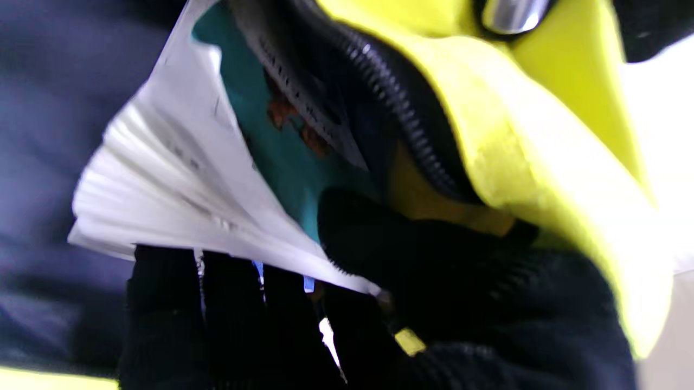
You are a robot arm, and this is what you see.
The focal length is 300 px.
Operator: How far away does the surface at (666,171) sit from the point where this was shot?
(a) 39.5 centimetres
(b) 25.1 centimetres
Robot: (a) 39.5 centimetres
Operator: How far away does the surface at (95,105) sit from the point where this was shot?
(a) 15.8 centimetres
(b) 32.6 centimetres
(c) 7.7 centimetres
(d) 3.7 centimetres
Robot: (a) 15.8 centimetres
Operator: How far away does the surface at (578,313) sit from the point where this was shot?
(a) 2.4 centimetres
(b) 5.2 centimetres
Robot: (b) 5.2 centimetres
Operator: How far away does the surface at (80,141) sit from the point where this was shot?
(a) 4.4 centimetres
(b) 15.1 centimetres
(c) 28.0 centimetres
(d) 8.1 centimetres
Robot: (b) 15.1 centimetres
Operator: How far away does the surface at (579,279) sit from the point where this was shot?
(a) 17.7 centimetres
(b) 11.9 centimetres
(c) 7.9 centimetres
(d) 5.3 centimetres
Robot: (d) 5.3 centimetres
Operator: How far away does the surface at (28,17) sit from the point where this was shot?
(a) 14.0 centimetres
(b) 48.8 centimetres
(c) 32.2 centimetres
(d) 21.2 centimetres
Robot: (a) 14.0 centimetres
